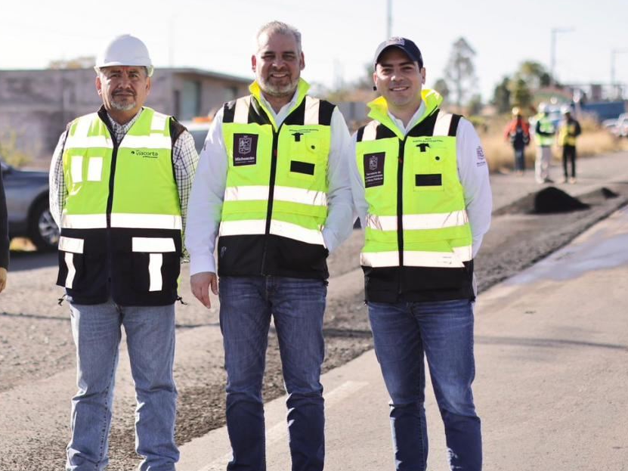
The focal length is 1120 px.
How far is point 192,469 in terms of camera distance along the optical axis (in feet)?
18.3

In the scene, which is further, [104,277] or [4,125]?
[4,125]

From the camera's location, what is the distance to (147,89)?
16.6 feet

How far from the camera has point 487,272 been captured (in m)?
13.2

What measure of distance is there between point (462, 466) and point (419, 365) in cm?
47

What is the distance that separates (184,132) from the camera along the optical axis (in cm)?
512

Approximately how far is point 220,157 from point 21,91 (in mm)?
48205

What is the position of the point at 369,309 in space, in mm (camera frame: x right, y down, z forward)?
(243, 322, 4861)

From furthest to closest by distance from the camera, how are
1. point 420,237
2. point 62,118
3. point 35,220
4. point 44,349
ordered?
1. point 62,118
2. point 35,220
3. point 44,349
4. point 420,237

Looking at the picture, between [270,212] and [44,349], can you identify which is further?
[44,349]

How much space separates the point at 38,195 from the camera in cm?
1536

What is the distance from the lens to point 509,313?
10442mm

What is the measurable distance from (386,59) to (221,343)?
5.03 m

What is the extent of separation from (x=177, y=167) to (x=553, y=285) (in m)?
7.78

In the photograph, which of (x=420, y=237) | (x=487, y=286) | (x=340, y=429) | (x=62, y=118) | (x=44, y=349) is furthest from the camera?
(x=62, y=118)

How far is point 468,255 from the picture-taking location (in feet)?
15.3

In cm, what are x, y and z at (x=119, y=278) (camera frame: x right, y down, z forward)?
(-86, 19, 494)

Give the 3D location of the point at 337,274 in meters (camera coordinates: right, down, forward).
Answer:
(0.28, 0.47, 13.42)

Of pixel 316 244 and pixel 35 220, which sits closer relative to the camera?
pixel 316 244

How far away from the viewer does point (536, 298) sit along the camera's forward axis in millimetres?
11285

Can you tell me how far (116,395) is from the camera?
288 inches

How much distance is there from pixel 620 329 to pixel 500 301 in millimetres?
1868

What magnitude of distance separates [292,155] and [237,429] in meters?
1.22
